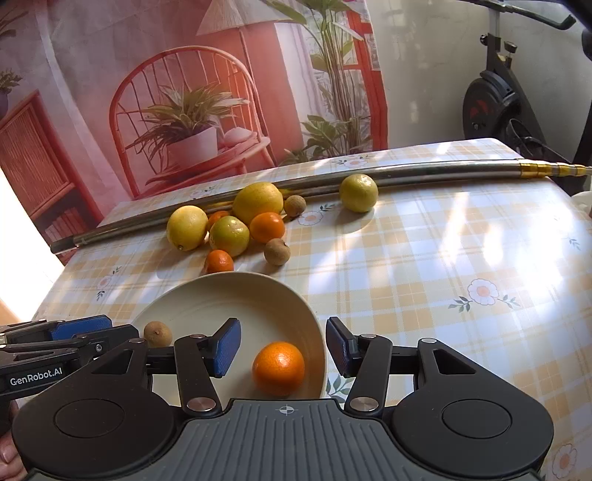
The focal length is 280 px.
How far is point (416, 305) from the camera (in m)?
0.210
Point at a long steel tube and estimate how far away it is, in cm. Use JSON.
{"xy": [403, 174], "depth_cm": 32.7}
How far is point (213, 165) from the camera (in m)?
0.722
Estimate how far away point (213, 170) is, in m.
0.730
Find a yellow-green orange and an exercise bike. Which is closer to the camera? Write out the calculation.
Yellow-green orange: at (259, 197), depth ≈ 32.2 cm
Exercise bike: at (496, 107), depth ≈ 71.7 cm
Comparison: 32.2 < 71.7
Closer to the camera: yellow-green orange
